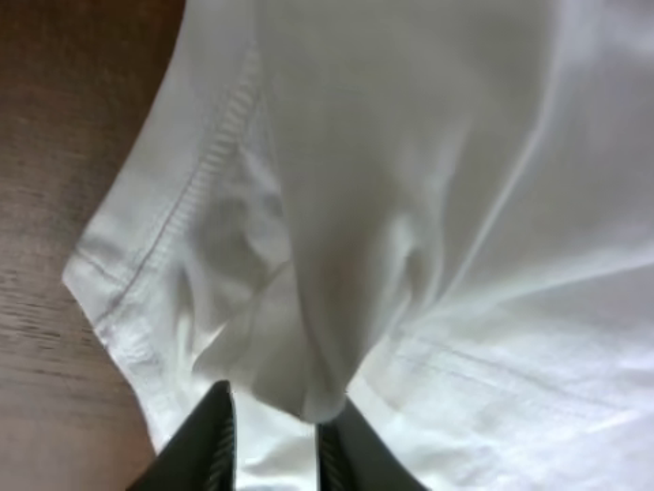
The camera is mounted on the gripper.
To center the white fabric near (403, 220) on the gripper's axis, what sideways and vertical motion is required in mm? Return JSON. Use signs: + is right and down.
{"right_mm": 34, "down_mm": -27}

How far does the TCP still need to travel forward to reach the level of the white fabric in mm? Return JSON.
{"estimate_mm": 38}

